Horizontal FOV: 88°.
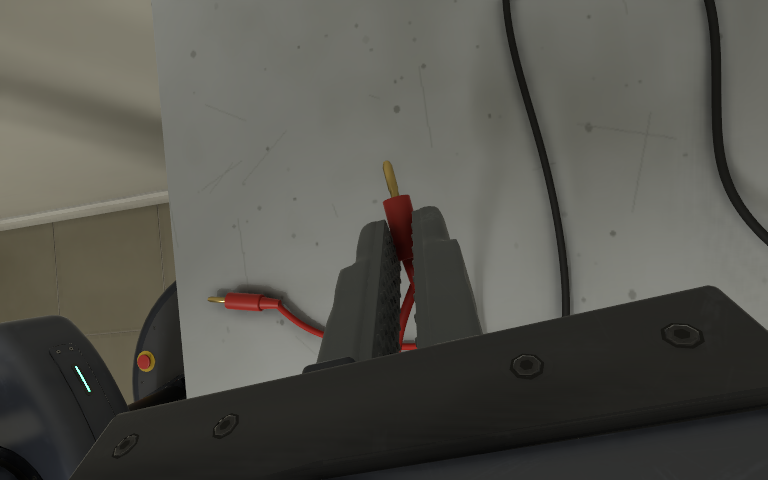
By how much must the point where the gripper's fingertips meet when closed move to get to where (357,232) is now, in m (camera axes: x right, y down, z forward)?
(-0.025, -0.003, 0.095)

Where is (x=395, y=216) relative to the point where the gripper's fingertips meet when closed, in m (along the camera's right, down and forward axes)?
(-0.004, -0.007, -0.005)

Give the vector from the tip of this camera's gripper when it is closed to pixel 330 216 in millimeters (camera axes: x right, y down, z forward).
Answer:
(-43, -14, 99)

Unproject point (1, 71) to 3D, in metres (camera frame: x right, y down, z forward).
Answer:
(-0.442, -0.195, 0.461)

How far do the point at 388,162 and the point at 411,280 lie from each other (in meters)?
0.05

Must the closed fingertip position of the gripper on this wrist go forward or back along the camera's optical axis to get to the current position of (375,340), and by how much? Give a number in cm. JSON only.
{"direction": "back", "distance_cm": 6.0}

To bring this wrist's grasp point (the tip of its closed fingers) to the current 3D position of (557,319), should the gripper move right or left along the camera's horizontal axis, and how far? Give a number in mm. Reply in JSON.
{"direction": "right", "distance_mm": 19}

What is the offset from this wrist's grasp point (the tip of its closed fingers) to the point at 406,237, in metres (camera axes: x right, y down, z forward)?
(0.000, 0.000, -0.006)

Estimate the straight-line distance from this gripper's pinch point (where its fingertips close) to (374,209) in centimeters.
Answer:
9.6

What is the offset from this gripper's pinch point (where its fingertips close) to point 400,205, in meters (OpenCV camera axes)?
(-0.002, -0.012, -0.005)

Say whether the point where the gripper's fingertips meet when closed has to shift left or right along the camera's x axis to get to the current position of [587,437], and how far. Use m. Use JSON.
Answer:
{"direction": "right", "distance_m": 0.016}

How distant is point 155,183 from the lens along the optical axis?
1.03 meters

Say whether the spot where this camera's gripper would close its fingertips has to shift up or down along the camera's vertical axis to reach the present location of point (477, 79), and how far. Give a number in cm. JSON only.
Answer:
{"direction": "up", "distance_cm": 9.4}

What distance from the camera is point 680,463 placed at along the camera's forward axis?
0.134 feet

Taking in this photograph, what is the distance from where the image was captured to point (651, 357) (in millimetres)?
53

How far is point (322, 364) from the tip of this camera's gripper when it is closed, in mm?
78

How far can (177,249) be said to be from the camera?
27.8cm

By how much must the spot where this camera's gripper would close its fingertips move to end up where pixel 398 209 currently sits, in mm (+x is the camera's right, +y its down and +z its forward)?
(-3, -10, -5)
